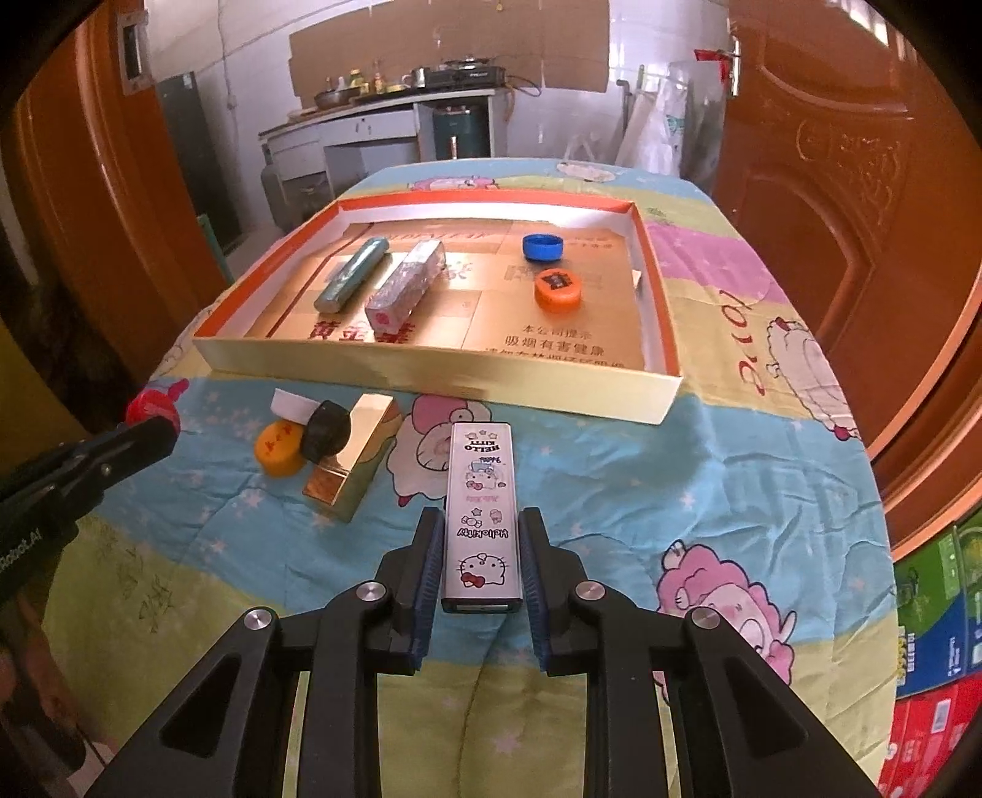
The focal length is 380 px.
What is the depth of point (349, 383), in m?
0.201
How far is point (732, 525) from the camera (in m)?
0.138
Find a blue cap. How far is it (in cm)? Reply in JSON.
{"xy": [542, 247], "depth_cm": 24.4}
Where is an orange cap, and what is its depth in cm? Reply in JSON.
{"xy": [557, 289], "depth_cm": 21.9}
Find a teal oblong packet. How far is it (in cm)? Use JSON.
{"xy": [353, 274], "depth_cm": 25.2}
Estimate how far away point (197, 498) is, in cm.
16.2
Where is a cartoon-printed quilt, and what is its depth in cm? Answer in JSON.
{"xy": [706, 491], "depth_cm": 14.8}
